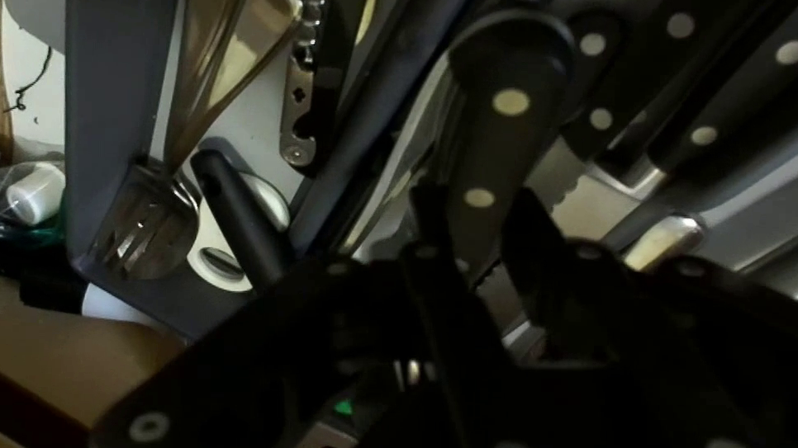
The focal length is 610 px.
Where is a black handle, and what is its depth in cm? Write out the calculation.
Position in the image: (258, 244)
Opposite edges: (219, 228), (259, 203)
Span in pixels = sqrt((259 - 219)^2 + (228 - 203)^2) = 47 px
True span: about 2.4 cm
Distance = focal length * true span / span in pixels = 610 * 2.4 / 47 = 31.1 cm
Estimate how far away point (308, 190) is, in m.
0.29
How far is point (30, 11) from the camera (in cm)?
28.6
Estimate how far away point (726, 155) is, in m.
0.19
